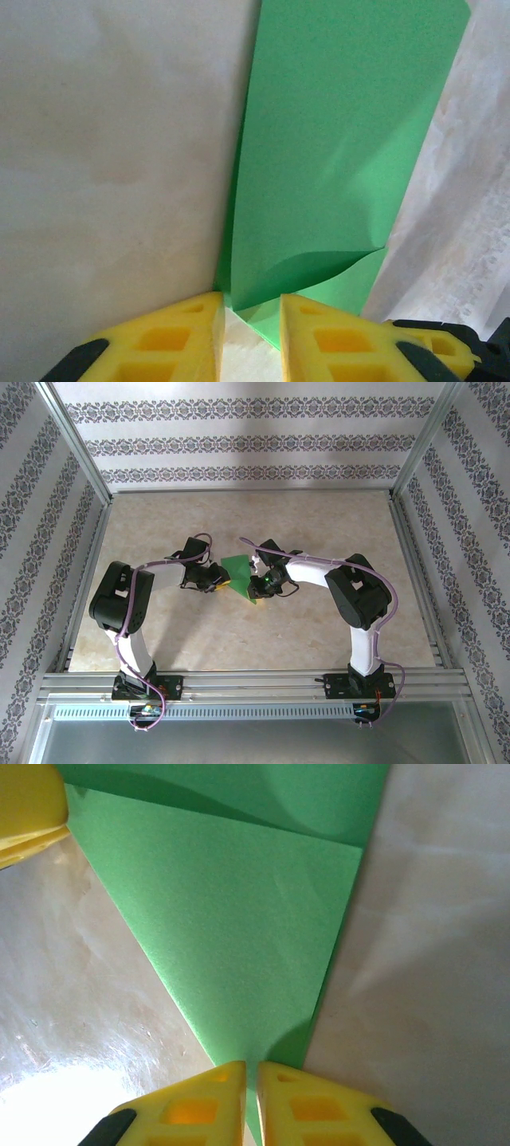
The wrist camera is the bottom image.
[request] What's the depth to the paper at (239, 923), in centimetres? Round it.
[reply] approximately 8 cm
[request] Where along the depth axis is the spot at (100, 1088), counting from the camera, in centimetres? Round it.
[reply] approximately 15 cm
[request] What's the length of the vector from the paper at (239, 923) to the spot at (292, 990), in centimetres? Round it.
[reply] approximately 2 cm
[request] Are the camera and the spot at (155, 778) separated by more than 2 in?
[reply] yes
